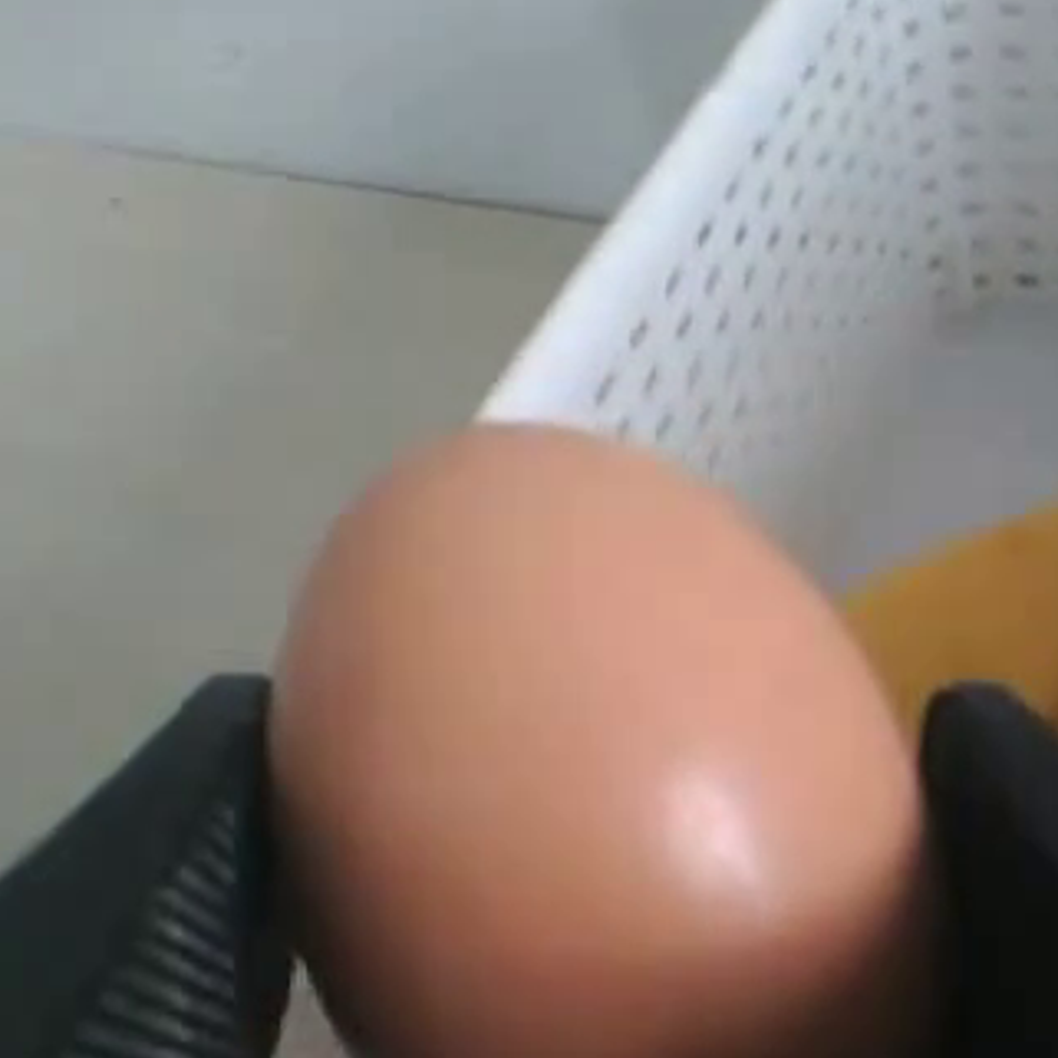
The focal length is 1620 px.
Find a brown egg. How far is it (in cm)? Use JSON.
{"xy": [598, 779], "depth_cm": 9.2}
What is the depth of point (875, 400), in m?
0.28
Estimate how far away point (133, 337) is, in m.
0.35
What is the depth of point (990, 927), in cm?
10.0
